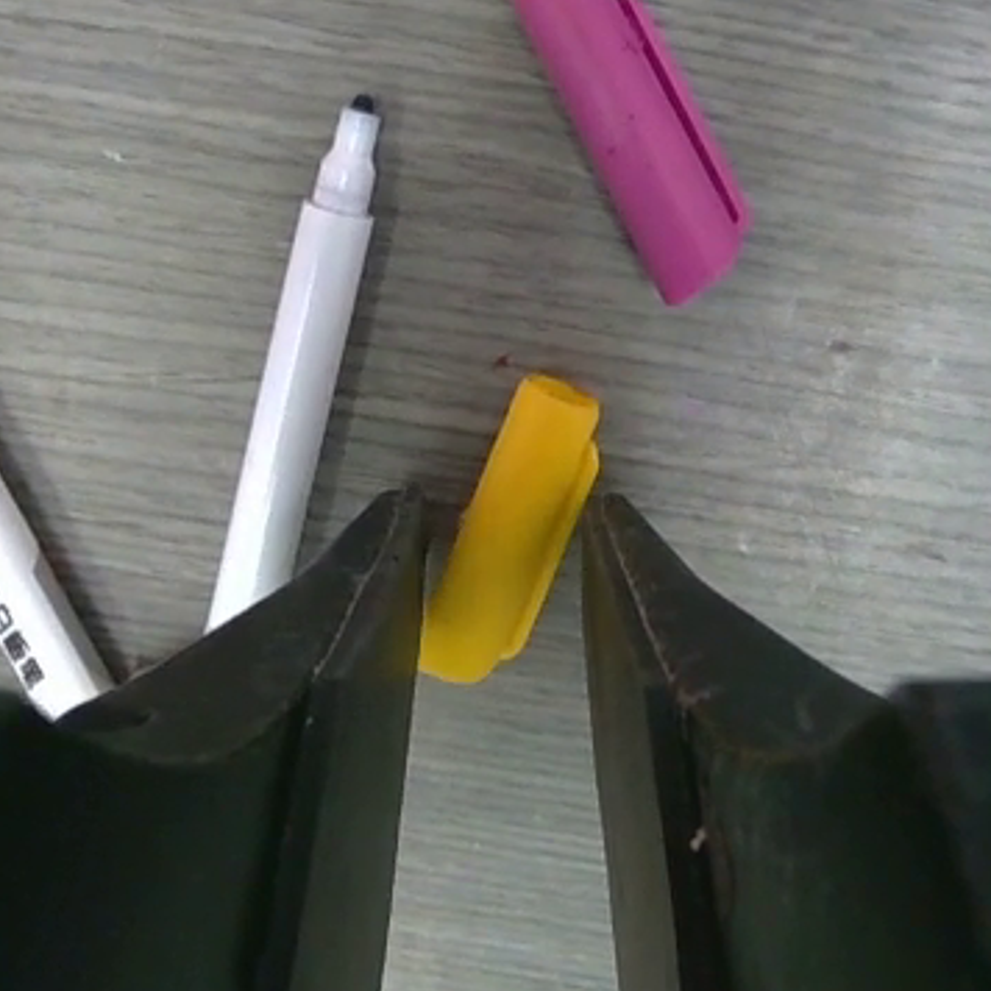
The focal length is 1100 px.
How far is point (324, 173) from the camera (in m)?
0.135
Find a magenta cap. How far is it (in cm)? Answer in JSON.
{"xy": [597, 37], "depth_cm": 12.6}
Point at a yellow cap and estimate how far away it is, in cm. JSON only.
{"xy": [516, 530], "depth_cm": 14.1}
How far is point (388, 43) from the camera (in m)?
0.136
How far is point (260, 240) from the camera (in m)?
0.143
